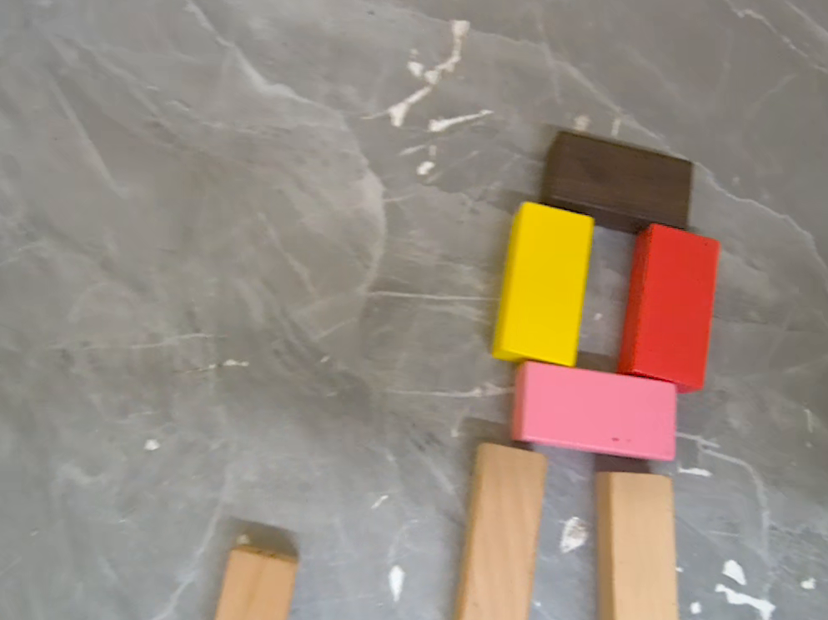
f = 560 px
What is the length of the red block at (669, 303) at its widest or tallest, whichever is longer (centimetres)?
6.0 centimetres.
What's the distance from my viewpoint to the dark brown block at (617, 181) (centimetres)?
23.6 centimetres.
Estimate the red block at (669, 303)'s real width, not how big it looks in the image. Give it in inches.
1.3 inches.
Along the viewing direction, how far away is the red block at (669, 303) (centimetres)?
22.7 centimetres.
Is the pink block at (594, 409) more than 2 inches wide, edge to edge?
No.
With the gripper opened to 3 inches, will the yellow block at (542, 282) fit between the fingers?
Yes.
